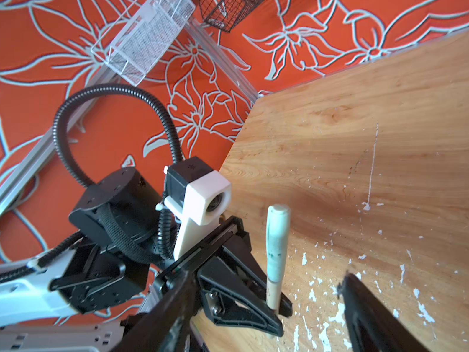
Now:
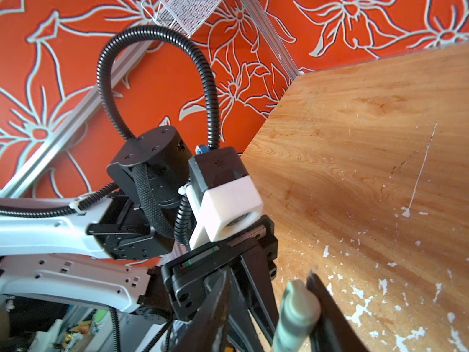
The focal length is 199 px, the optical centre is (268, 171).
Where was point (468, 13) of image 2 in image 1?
[385, 33]
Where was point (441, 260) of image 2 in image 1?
[400, 243]
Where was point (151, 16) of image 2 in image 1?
[103, 60]
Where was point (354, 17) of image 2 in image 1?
[298, 43]
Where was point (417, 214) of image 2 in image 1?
[375, 206]
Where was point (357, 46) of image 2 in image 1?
[305, 67]
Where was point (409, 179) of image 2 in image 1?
[364, 176]
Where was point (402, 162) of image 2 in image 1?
[356, 162]
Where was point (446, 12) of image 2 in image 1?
[369, 33]
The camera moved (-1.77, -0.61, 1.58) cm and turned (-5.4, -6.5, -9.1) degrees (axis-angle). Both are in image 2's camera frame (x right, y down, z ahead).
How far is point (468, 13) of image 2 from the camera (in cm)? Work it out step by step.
Match in image 1: (385, 33)
Lens distortion: small, but non-square pixels can throw off triangulation
Estimated depth ≈ 39.1 cm
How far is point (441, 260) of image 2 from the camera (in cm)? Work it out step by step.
Match in image 1: (400, 243)
Lens distortion: small, but non-square pixels can throw off triangulation
Estimated depth ≈ 25.3 cm
